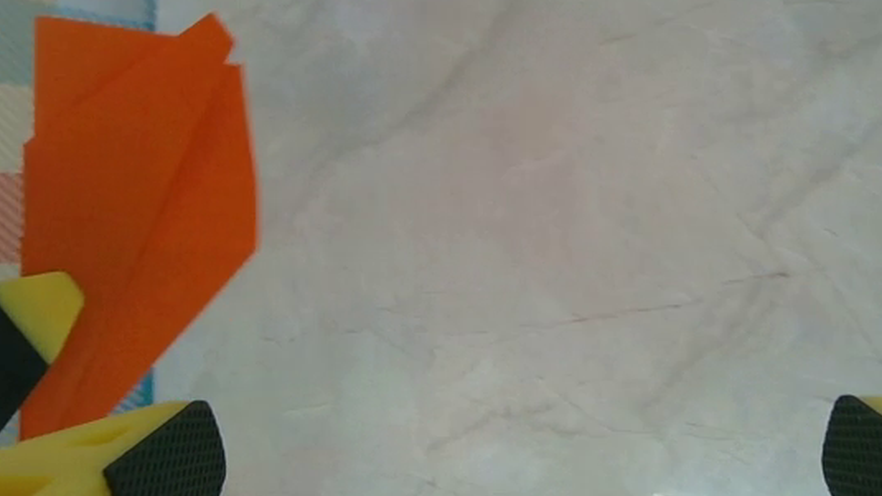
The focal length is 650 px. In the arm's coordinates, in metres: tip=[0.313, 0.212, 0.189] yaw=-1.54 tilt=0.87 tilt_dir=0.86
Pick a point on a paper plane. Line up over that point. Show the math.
Paper plane: at (149, 187)
Where the gripper would land: (854, 316)
Offset right in the picture ≈ -0.232 m
Offset up in the picture ≈ 0.052 m
Picture right, in the arm's axes = (cos(yaw), sin(yaw)) = (cos(-1.54), sin(-1.54)) = (0.031, -1.000)
Picture up, in the arm's axes = (-sin(yaw), cos(yaw)) = (1.000, 0.031)
Move = offset right * picture right + offset up * picture up = -0.232 * (0.031, -1.000) + 0.052 * (1.000, 0.031) = (0.045, 0.234) m
Goal = tip + move = (0.313, 0.212) + (0.045, 0.234) = (0.358, 0.446) m
Distance to move = sqrt(0.045^2 + 0.234^2) = 0.238 m
Lined up already (within 0.02 m)? 0.238 >= 0.02, so no
